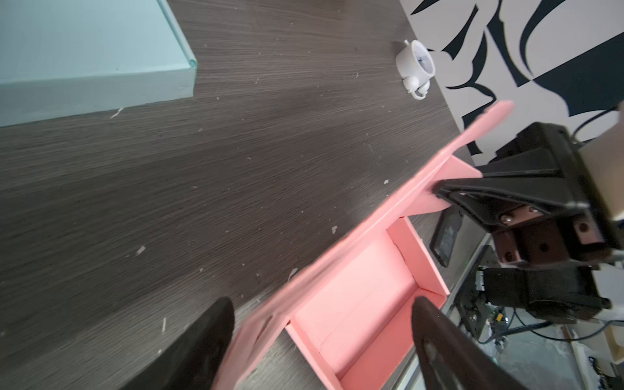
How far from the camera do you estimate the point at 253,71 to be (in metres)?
0.278

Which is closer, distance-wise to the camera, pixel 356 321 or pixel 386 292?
pixel 356 321

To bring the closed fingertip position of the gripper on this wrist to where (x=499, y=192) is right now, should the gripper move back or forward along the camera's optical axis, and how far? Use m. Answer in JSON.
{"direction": "forward", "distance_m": 0.066}

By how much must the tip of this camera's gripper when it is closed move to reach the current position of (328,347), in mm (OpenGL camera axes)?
(9, -112, -141)

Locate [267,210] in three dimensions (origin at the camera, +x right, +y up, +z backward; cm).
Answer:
(-5.8, -2.5, -23.9)

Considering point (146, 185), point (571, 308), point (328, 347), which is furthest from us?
point (571, 308)

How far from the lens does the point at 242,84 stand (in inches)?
10.34

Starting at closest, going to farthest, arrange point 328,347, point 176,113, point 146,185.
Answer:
point 146,185
point 176,113
point 328,347

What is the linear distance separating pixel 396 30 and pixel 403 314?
58.5cm

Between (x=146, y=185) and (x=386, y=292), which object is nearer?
(x=146, y=185)

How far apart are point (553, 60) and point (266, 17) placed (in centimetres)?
61.4

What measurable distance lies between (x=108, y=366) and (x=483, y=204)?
0.305 m

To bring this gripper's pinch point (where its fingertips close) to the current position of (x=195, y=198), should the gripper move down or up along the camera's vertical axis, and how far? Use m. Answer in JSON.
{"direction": "up", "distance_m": 0.040}

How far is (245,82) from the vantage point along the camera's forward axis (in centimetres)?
26.6

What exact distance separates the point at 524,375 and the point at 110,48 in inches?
29.69

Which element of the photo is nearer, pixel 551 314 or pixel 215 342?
pixel 215 342

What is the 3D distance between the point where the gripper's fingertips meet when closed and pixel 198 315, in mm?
143

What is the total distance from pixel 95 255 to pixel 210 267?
0.078 m

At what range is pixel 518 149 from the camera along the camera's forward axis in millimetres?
178

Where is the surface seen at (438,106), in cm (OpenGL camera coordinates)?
(30.0, 18.8, -55.7)

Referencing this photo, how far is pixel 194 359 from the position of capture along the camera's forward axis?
6.9 cm

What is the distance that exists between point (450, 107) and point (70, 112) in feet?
2.524

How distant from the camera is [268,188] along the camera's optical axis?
0.808 feet

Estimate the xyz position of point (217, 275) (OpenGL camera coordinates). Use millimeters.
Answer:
(-93, -76, -198)

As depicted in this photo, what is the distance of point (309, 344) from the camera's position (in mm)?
213

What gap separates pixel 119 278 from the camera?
16.3 centimetres

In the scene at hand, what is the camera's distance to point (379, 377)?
0.225m
